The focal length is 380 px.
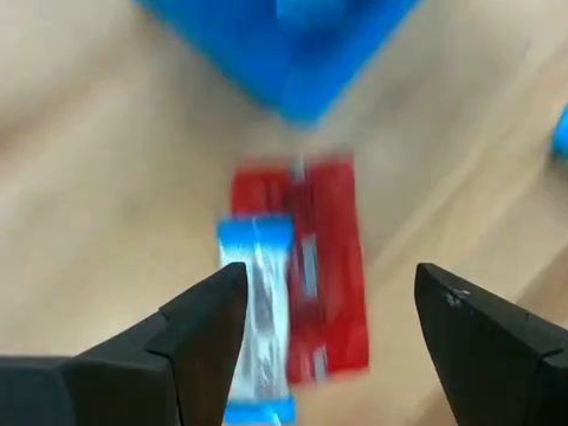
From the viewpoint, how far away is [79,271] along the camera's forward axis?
17.3 centimetres

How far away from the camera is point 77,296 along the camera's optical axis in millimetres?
174

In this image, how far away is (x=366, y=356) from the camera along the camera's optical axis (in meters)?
0.193

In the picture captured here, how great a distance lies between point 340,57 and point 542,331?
9.9 centimetres

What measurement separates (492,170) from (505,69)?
0.179ft

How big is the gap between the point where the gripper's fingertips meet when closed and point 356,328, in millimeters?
92

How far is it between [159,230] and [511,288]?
190 millimetres

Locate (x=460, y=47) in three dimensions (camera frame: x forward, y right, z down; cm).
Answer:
(19.4, 9.2, -8.6)

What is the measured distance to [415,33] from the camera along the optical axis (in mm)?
190

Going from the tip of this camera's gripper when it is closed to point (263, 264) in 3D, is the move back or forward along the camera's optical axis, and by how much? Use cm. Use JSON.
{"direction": "forward", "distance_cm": 6.3}

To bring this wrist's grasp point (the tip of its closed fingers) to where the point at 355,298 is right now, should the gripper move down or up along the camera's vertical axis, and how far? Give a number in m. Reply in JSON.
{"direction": "down", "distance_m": 0.023}

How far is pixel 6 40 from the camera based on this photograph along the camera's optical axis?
0.163 meters

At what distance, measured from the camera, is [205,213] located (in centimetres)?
18.0

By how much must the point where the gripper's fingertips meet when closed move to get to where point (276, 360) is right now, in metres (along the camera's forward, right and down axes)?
(0.064, -0.018, 0.047)

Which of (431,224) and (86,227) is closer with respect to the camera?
(86,227)

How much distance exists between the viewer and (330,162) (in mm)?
187

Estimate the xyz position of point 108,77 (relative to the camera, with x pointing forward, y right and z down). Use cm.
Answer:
(17.0, -7.6, -5.9)

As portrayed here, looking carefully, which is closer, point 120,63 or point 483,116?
point 120,63

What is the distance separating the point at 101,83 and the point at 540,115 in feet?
0.731

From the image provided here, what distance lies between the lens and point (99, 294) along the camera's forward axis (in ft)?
0.575

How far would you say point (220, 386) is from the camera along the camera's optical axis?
81 millimetres

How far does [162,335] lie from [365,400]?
166 millimetres

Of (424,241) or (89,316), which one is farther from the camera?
(424,241)

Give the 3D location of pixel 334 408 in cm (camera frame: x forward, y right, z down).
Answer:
(19.6, 2.6, 10.2)

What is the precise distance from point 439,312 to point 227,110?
13.0cm
